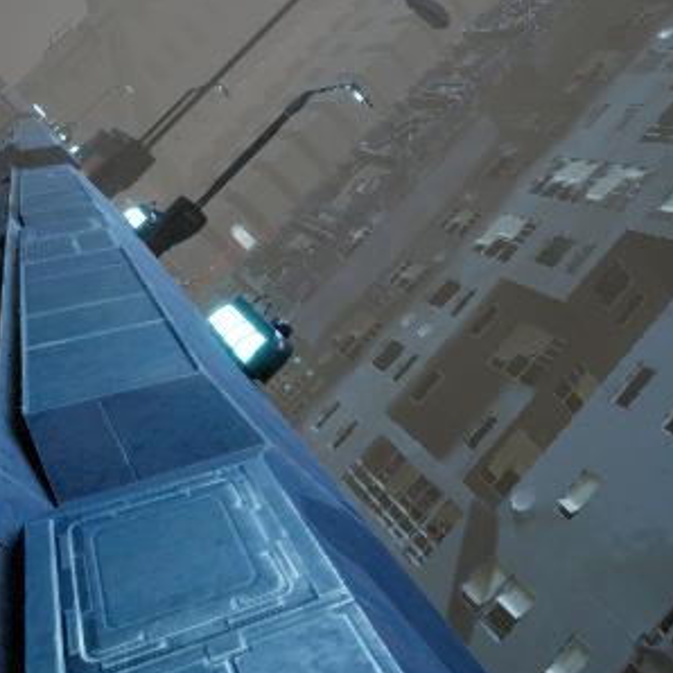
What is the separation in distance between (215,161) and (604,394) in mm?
44592

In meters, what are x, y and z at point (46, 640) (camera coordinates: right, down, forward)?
(-0.85, 0.86, 2.23)

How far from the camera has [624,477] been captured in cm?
1772

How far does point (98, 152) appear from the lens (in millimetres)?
26600

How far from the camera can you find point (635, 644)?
15633mm

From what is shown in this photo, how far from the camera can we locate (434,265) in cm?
2783

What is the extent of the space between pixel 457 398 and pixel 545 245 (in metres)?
5.89

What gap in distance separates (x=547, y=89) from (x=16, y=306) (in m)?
29.6

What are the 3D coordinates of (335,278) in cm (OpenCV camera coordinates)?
(-10, -250, 2911)

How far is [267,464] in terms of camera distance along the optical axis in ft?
10.0

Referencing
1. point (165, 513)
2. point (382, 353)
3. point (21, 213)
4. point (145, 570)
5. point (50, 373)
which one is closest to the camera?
point (145, 570)

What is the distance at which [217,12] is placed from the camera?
72099 mm

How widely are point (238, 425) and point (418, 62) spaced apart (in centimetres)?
5059

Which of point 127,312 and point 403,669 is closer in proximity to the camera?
point 403,669

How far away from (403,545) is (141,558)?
20209 millimetres

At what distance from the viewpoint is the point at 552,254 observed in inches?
951

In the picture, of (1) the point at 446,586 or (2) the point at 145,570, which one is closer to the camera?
(2) the point at 145,570

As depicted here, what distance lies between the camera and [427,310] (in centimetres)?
2635

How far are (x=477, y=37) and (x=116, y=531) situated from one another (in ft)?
112

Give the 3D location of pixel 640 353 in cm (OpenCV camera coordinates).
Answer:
(768, 23, 1944)

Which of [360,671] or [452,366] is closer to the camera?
[360,671]

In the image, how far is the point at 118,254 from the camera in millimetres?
6379

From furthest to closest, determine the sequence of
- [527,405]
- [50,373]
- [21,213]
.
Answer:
[527,405], [21,213], [50,373]
